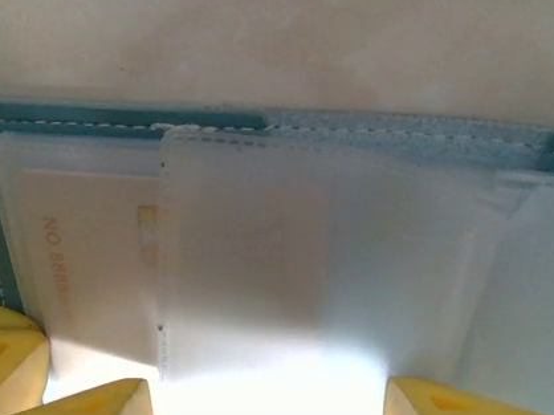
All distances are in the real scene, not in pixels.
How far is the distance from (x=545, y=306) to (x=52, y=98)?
0.092m

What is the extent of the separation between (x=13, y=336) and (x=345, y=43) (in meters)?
0.079

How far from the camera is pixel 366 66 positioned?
3.21 inches

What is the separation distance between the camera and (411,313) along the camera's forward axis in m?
0.091

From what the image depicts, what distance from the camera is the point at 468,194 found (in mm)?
83

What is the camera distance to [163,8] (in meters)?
0.081

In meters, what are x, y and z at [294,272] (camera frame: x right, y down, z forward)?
(0.003, 0.011, 0.090)

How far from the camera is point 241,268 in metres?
0.091

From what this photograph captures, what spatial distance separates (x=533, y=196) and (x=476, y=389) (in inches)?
1.49

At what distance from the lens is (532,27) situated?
7.6 cm

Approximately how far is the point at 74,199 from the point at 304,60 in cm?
4.7

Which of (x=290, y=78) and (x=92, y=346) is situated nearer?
(x=290, y=78)

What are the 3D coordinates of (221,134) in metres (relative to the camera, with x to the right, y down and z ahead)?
(-0.009, -0.012, 0.084)

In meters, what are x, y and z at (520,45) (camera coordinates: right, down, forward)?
(0.036, -0.024, 0.078)

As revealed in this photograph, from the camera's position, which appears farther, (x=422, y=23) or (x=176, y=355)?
(x=176, y=355)

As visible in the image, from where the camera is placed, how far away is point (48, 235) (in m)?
0.096

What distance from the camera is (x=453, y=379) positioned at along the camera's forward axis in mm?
96

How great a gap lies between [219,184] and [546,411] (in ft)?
0.242

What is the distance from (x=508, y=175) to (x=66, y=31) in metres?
0.075

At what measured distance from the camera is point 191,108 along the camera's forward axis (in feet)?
0.286

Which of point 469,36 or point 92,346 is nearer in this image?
point 469,36
